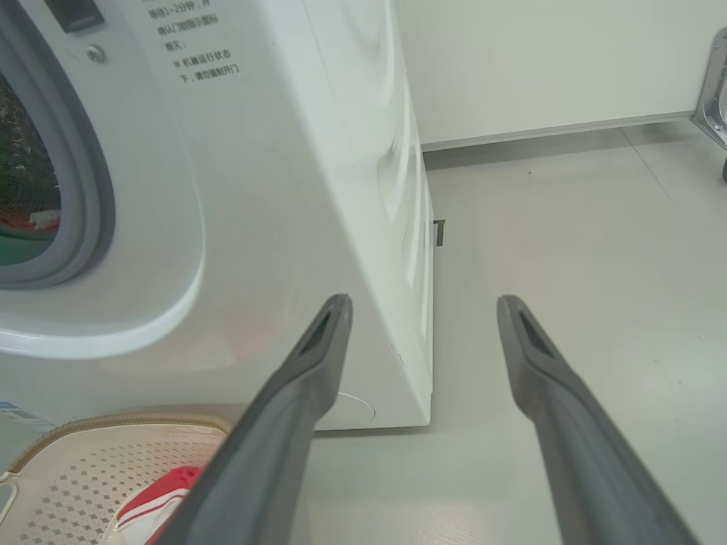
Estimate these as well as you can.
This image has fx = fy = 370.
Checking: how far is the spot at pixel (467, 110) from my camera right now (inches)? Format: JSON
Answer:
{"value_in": 31}
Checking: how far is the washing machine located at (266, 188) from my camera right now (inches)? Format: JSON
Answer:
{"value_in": 9}
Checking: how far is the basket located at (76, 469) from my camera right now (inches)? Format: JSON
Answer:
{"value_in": 18}
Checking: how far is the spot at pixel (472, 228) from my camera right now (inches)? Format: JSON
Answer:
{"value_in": 29}
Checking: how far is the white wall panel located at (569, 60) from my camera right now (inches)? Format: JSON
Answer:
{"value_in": 27}
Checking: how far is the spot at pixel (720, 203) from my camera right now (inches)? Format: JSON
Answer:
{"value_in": 23}
